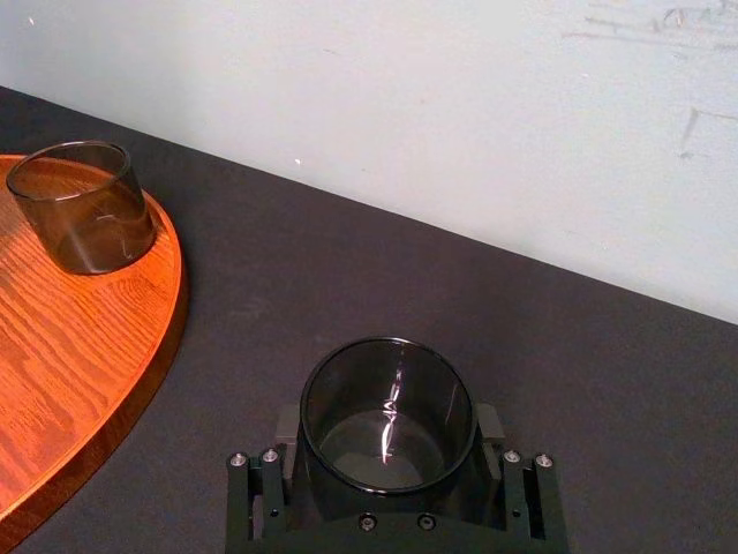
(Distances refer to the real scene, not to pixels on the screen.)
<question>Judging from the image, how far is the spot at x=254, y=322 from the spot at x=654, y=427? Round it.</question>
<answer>Roughly 0.23m in a straight line.</answer>
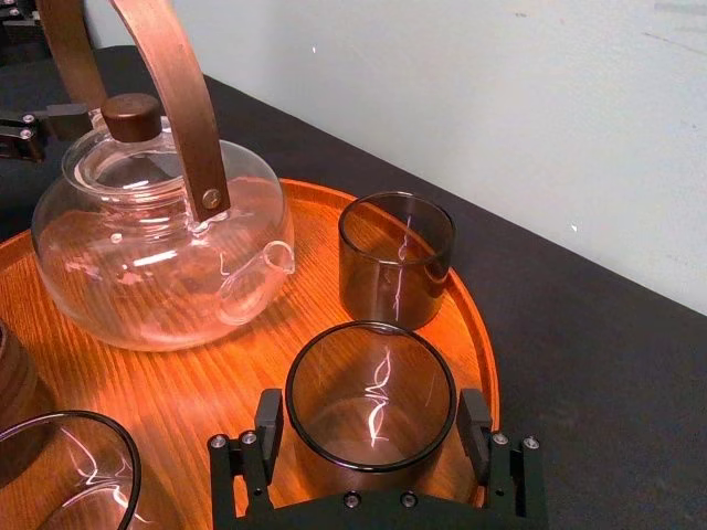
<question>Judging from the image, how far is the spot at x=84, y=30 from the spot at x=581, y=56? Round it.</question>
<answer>Roughly 0.30m in a straight line.</answer>
